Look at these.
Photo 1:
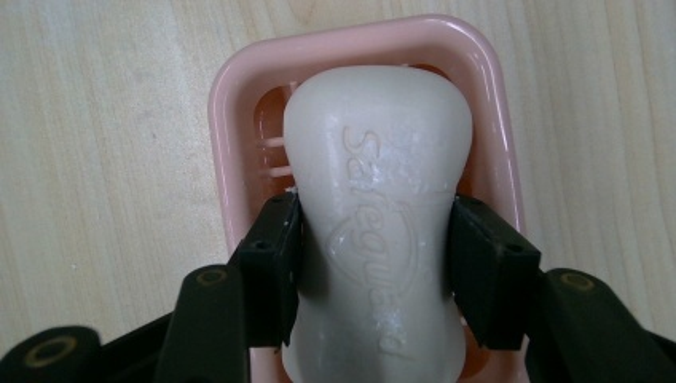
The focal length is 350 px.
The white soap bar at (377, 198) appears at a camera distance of 6.9 cm.
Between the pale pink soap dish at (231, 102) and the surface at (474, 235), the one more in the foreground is the surface at (474, 235).
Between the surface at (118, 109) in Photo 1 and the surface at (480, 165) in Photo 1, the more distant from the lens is the surface at (118, 109) in Photo 1.
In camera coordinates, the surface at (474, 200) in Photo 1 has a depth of 9.1 cm.
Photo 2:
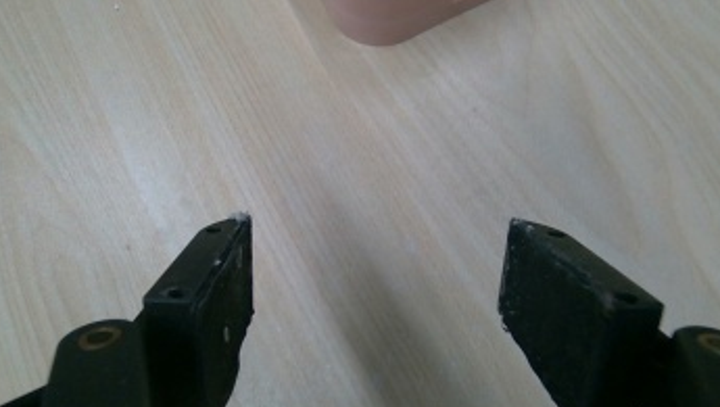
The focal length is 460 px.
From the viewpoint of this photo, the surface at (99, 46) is 16.7 cm away.
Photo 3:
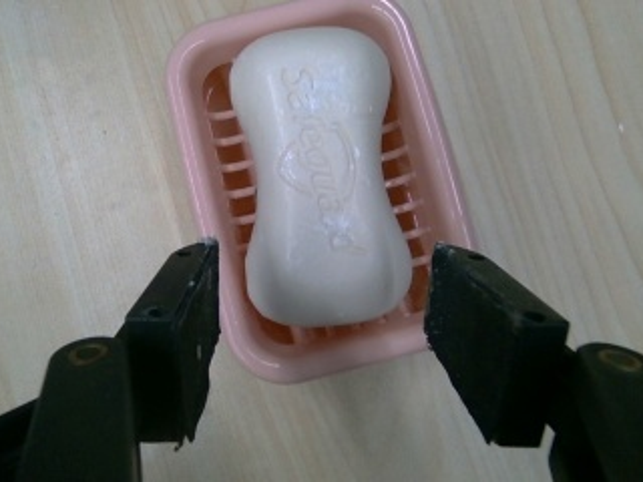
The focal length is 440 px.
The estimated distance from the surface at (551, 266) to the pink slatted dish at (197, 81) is 15.0 cm.
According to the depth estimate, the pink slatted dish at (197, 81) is 14.1 cm from the camera.
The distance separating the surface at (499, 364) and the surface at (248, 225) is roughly 9.0 cm.
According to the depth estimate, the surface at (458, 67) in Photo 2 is 16.0 cm from the camera.
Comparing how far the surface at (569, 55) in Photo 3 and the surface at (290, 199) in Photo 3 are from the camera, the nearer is the surface at (290, 199) in Photo 3.
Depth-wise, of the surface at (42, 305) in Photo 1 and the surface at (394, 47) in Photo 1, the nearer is the surface at (394, 47) in Photo 1.
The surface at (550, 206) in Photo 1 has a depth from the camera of 13.0 cm.
